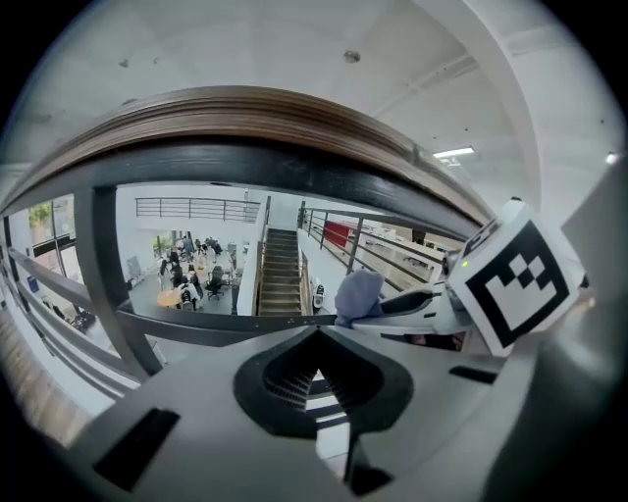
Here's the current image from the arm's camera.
Is the separation between the spot at (188,225) and the camera under 10 m? -> yep
How much distance separates the camera from the spot at (194,201)? -> approximately 4.95 m
Camera distance of the spot at (269,262)? -> approximately 4.99 m
